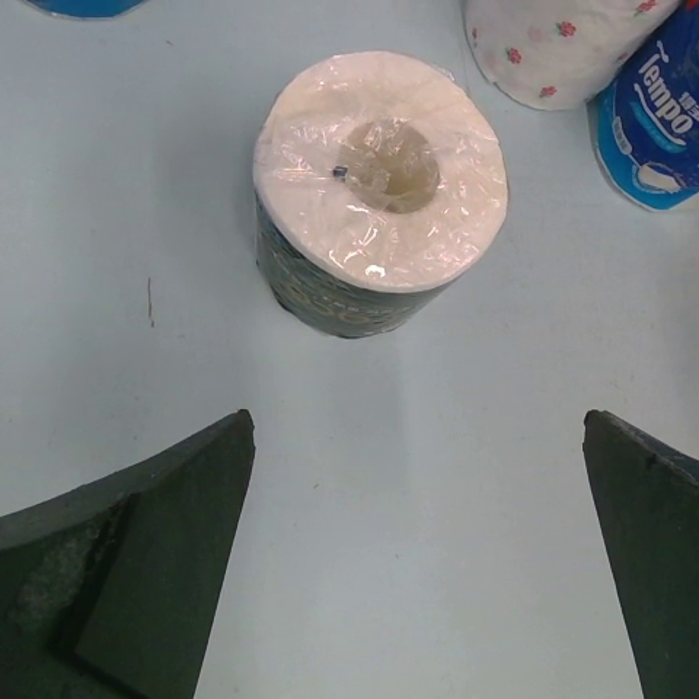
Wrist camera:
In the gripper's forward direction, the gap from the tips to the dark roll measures 10.4 cm.
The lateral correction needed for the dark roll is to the left.
